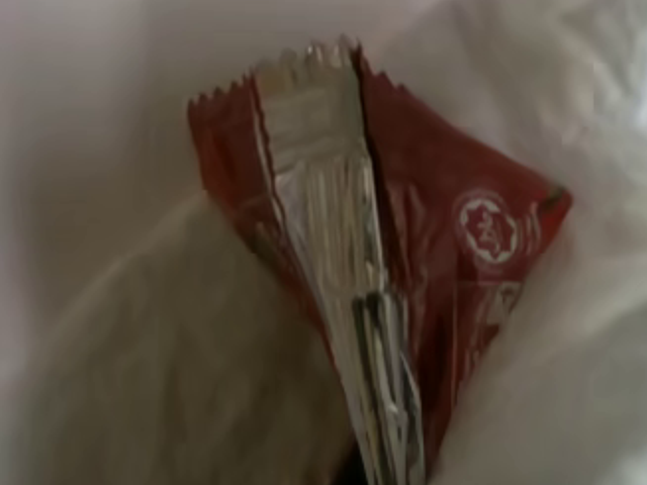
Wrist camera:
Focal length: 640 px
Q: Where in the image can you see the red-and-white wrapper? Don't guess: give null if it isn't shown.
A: <404, 250>
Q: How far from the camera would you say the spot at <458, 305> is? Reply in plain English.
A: Somewhere near 8.2cm.
